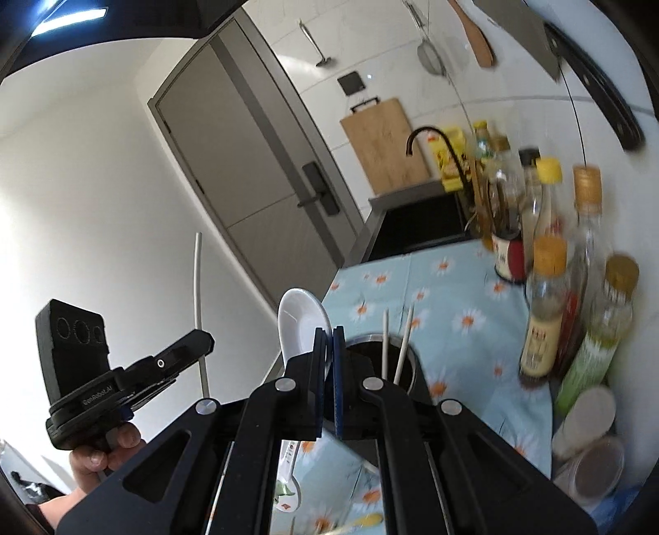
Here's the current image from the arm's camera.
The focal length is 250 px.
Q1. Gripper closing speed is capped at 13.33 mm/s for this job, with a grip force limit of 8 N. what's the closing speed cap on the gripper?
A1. 13.33 mm/s

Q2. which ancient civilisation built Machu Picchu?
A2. The Inca

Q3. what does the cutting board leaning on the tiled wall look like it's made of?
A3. Wood

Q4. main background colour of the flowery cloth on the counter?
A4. Light blue

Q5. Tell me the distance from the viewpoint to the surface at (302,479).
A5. Its depth is about 270 mm.

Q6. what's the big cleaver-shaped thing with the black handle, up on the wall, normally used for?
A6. Chopping or cutting food

